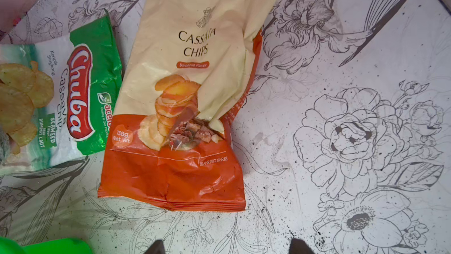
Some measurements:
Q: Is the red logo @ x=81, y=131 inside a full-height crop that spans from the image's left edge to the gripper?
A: Yes
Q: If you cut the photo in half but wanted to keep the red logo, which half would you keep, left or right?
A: Left
